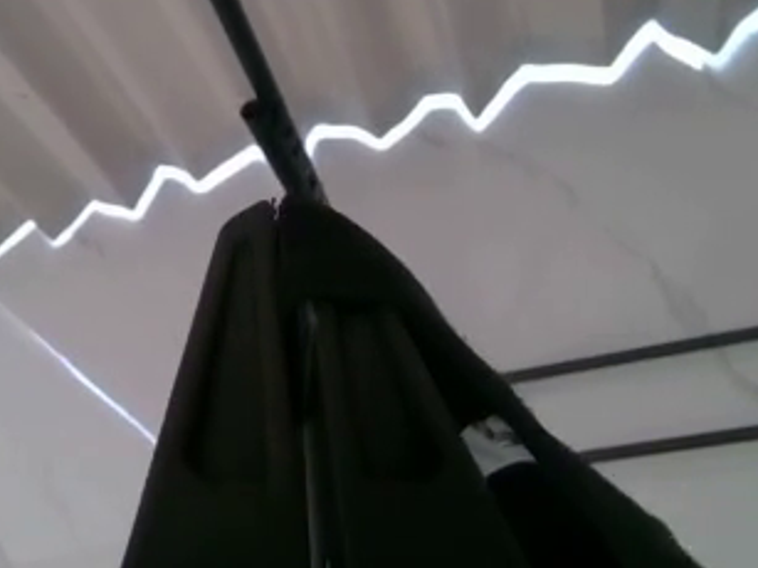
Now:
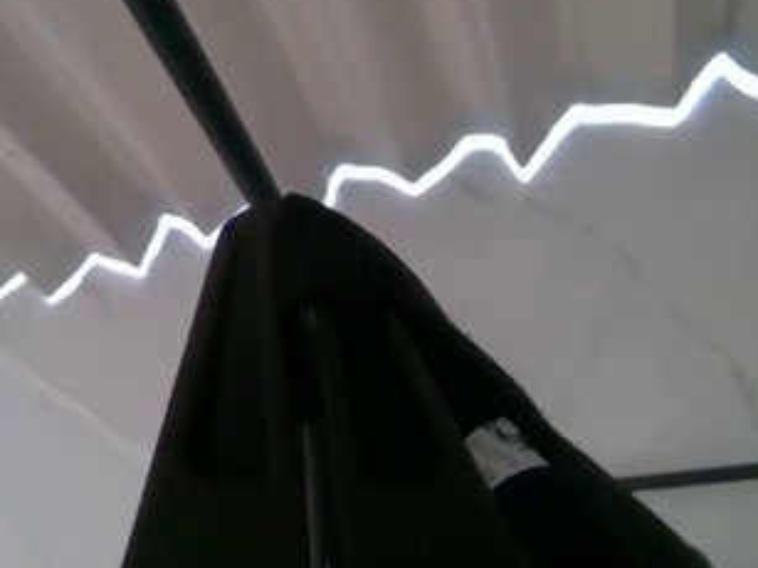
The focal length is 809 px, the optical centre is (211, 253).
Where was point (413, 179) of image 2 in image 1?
[381, 134]
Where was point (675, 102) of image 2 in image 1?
[609, 62]
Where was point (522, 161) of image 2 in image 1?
[476, 115]
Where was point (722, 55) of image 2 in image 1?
[651, 23]
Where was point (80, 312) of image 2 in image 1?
[81, 264]
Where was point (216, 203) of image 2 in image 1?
[207, 151]
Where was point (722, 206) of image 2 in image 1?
[648, 146]
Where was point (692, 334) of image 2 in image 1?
[622, 251]
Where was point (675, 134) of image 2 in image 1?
[611, 91]
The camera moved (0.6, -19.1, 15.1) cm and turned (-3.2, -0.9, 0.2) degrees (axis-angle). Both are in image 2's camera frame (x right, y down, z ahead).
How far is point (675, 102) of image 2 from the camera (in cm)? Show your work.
Match in image 1: (609, 62)
Lens distortion: small
With the camera's turn undone = (609, 62) rotated by (3.2, 0.9, -0.2) degrees = (630, 10)
Parallax in y = 10 − 102 = -92 px
Pixels from centre = 10 − 253 = -243 px
Depth = (focal length × move down − pixels from centre × move ahead) ÷ parallax = (809 × (-19.1) − (-243) × 15.1) ÷ (-92) = (-15451.9 − (-3669.3)) ÷ (-92) = -11782.6 ÷ (-92) = 128.1 cm
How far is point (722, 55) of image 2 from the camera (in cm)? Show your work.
Match in image 1: (651, 23)
Lens distortion: small
With the camera's turn undone = (651, 23) rotated by (3.2, 0.9, -0.2) degrees = (675, -31)
Parallax in y = -31 − 55 = -86 px
Pixels from centre = -31 − 253 = -284 px
Depth = (focal length × move down − pixels from centre × move ahead) ÷ parallax = (809 × (-19.1) − (-284) × 15.1) ÷ (-86) = (-15451.9 − (-4288.4)) ÷ (-86) = -11163.5 ÷ (-86) = 129.8 cm
